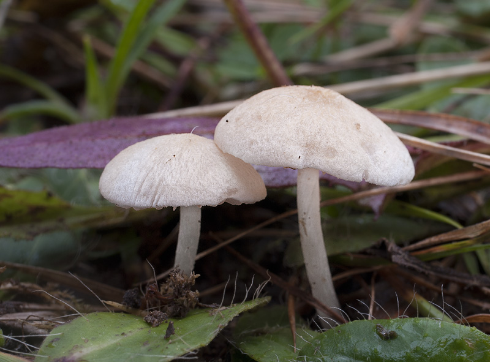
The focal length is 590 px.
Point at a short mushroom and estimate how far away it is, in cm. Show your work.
Location: (313, 150)
Opposite edges: (267, 89), (337, 306)
Apparent size = √((337 - 267)² + (306 - 89)²) = 228 px
True size ≈ 2.8 cm
Depth = focal length · true size / apparent size = 590 · 2.8 / 228 = 7.2 cm
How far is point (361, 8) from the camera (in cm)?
15.9
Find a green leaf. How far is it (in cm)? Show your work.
Location: (94, 85)
Opposite edges: (87, 36), (98, 118)
Apparent size = √((98 - 87)² + (118 - 36)²) = 83 px
True size ≈ 1.7 cm
Depth = focal length · true size / apparent size = 590 · 1.7 / 83 = 12.1 cm
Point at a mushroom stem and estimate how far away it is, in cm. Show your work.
Location: (313, 238)
Opposite edges: (304, 168), (323, 315)
Apparent size = √((323 - 304)² + (315 - 168)²) = 148 px
True size ≈ 2.0 cm
Depth = focal length · true size / apparent size = 590 · 2.0 / 148 = 8.0 cm
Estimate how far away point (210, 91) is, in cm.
15.1
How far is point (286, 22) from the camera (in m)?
0.155
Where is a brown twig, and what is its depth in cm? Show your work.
Location: (286, 285)
Opposite edges: (216, 240), (345, 322)
Apparent size = √((345 - 216)² + (322 - 240)²) = 153 px
True size ≈ 2.2 cm
Depth = focal length · true size / apparent size = 590 · 2.2 / 153 = 8.5 cm
